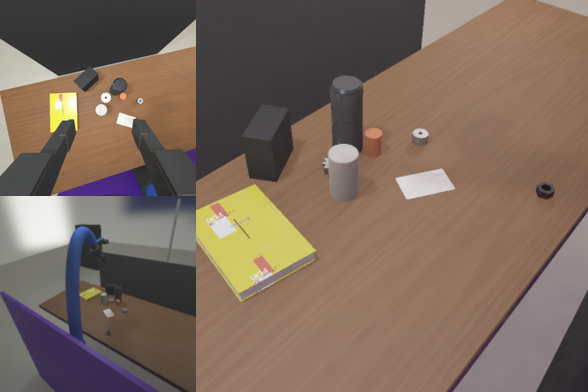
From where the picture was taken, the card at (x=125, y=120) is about forty-four centimetres away.
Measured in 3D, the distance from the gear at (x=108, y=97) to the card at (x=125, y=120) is fourteen centimetres.
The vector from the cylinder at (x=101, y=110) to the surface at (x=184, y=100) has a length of forty-four centimetres.
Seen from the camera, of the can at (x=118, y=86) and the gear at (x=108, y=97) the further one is the gear.
